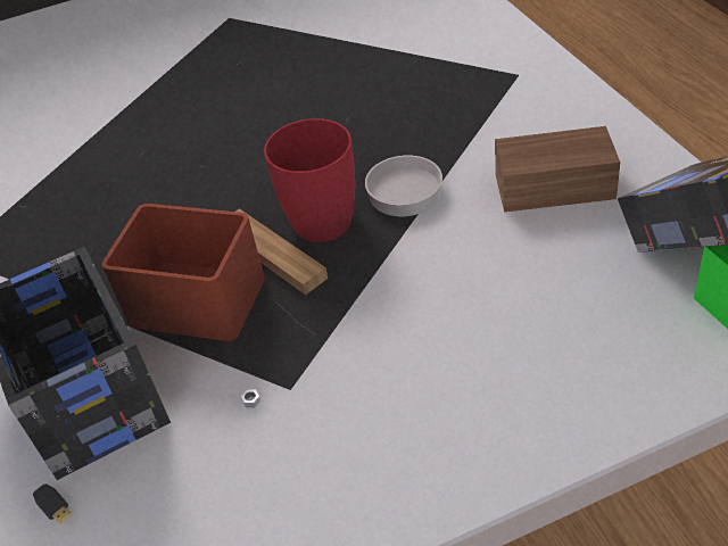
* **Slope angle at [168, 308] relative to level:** 90°
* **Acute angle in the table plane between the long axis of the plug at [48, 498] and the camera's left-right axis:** 45°
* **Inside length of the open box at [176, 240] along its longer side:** 7.3 cm
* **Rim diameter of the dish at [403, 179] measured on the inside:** 5.3 cm
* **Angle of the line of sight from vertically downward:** 45°
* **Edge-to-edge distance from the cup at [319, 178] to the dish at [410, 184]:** 1.3 cm
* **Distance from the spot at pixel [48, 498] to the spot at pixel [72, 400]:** 6.1 cm
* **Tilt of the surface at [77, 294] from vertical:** 0°
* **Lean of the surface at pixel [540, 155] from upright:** 90°
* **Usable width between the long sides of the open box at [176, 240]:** 5.6 cm
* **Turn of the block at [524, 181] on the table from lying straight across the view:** 3°
